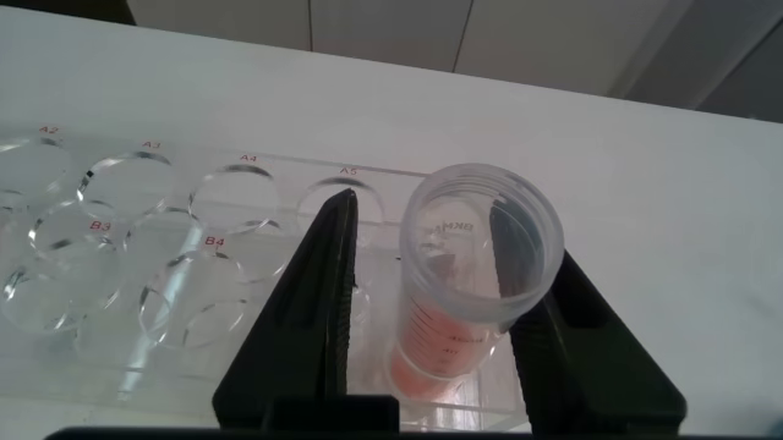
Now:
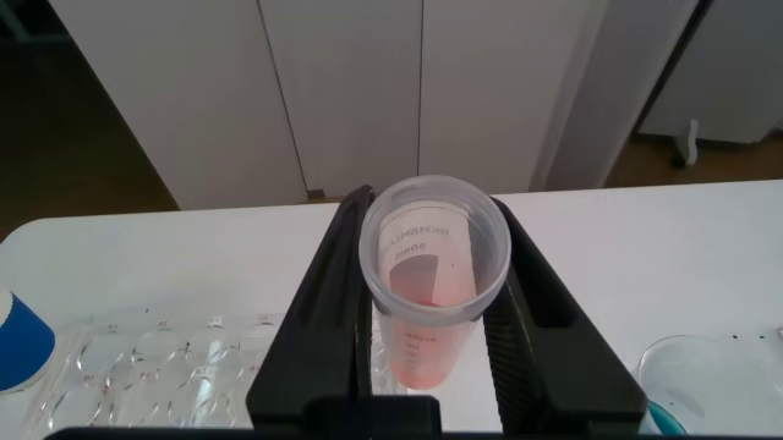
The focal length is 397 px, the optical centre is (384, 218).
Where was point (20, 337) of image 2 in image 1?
out of view
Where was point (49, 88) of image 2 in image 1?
out of view
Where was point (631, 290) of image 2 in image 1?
out of view
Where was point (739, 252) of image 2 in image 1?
out of view
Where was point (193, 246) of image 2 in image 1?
[196, 72]
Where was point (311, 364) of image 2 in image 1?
on the gripper
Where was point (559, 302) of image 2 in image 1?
on the gripper
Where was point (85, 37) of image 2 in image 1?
out of view
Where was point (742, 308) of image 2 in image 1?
out of view
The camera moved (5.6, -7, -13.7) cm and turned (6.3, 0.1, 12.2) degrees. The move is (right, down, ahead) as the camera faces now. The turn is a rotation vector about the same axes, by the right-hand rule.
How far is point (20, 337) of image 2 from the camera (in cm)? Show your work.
Match in image 1: out of view, so can't triangulate
Depth by eye ~ 30.4 cm
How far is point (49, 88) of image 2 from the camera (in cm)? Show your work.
Match in image 1: out of view, so can't triangulate
Depth by eye ~ 211.8 cm
